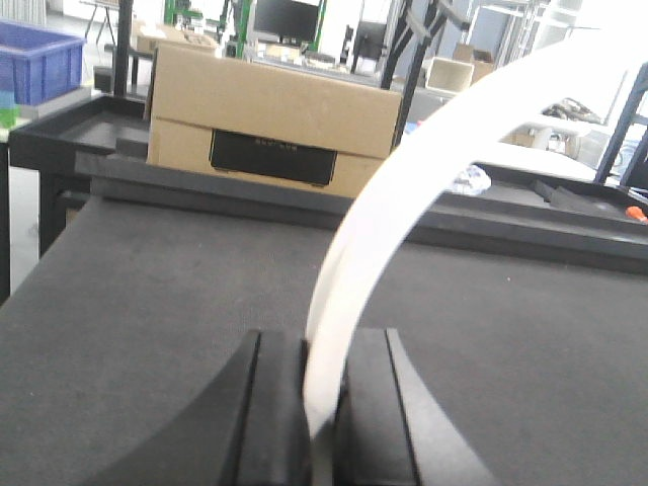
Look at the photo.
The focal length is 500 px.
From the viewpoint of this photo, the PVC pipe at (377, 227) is 92 mm away.
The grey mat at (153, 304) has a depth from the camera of 672 mm.
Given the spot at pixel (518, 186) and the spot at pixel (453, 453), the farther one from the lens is the spot at pixel (518, 186).
